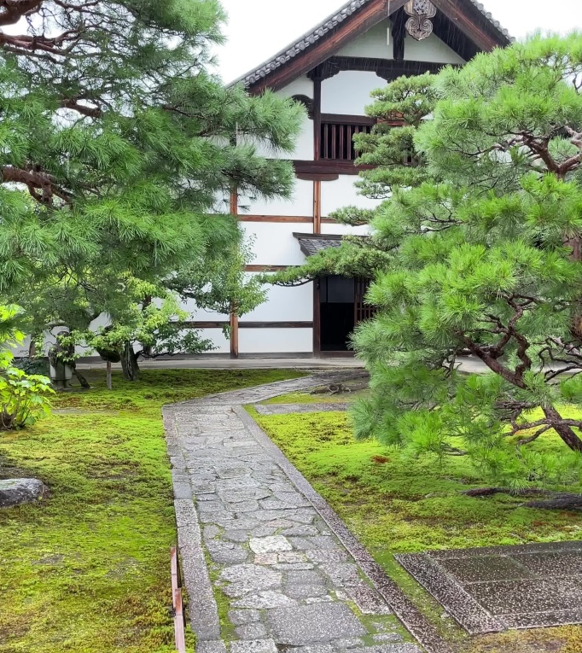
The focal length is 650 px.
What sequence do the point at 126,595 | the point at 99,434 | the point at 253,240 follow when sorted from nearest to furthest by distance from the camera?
the point at 126,595 < the point at 99,434 < the point at 253,240

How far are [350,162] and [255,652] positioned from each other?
12.2m

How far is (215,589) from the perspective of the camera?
3.47m

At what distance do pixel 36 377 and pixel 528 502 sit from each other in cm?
416

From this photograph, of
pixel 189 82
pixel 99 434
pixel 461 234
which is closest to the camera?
pixel 461 234

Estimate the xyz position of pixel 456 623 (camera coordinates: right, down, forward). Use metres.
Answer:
(0.80, 1.43, 3.11)

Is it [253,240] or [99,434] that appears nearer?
[99,434]

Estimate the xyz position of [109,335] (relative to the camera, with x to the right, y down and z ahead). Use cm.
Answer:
(-270, 14, 966)

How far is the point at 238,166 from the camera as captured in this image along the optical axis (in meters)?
5.40

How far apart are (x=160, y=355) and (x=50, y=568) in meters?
9.75

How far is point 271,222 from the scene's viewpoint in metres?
14.0

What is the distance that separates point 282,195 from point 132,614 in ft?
12.0

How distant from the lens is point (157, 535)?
14.1 feet

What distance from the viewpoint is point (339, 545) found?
4.10m

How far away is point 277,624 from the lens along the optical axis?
3.10 meters

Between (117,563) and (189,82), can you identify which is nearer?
(117,563)

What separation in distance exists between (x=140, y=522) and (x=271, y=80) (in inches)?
409

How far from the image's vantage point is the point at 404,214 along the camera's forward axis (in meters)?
4.39

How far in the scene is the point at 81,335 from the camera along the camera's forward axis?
9.71 metres

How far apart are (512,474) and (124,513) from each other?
108 inches

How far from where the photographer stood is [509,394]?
4.56 metres

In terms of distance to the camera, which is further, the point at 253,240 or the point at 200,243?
the point at 253,240

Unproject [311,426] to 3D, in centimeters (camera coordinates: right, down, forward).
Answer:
(25, 121, 788)
